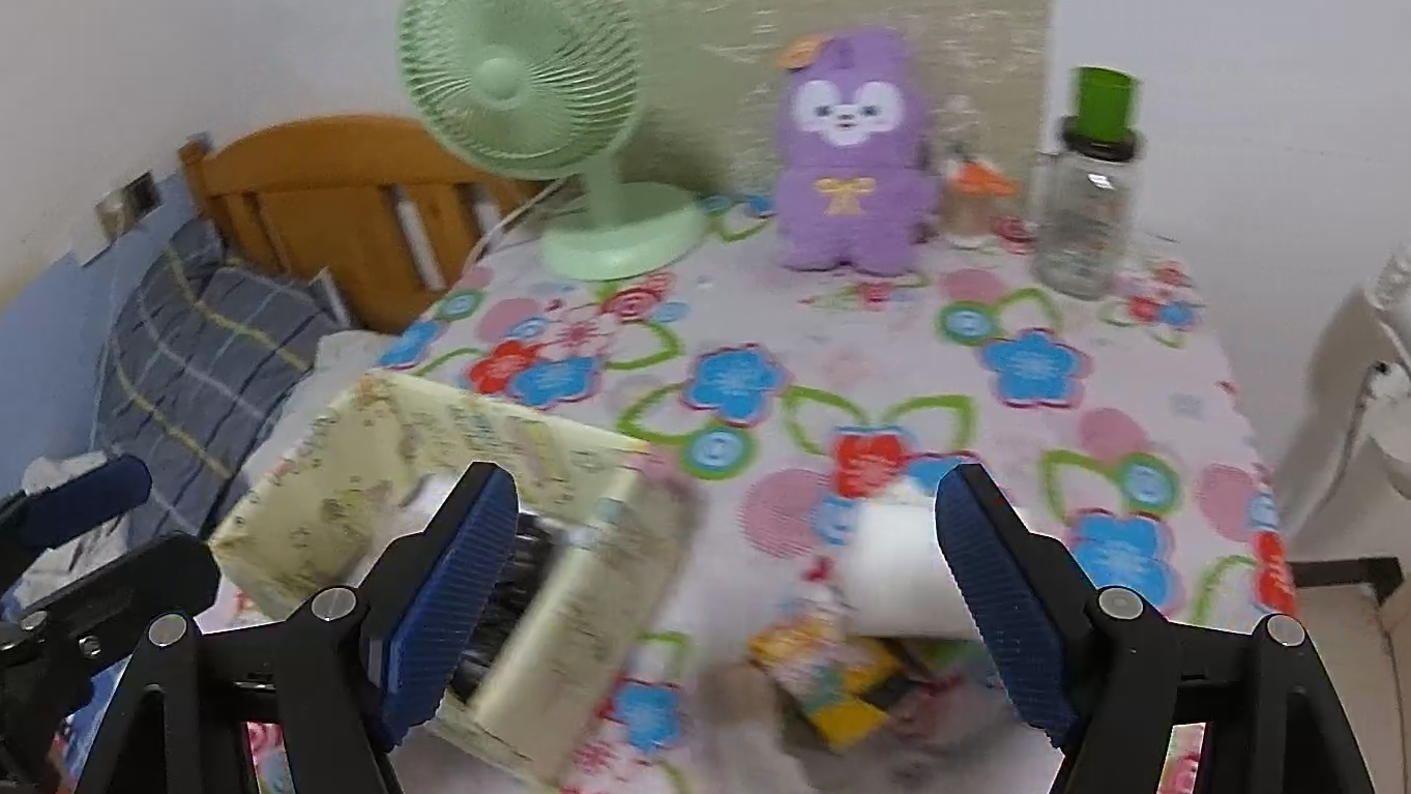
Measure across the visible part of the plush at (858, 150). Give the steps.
Physical span ≈ 12.6 cm
Endpoints: (777, 148), (921, 153)
Apparent span = √((921 - 777)² + (153 - 148)²) = 144 px
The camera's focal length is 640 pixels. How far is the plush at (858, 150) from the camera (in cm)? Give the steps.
Depth = focal length × physical span / apparent span = 640 × 12.6 / 144 = 56.0 cm
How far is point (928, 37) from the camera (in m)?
0.54
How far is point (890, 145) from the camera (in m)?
0.51
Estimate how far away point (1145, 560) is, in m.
0.28
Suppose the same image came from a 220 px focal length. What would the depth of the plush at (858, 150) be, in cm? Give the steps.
Depth = focal length × physical span / apparent span = 220 × 12.6 / 144 = 19.2 cm
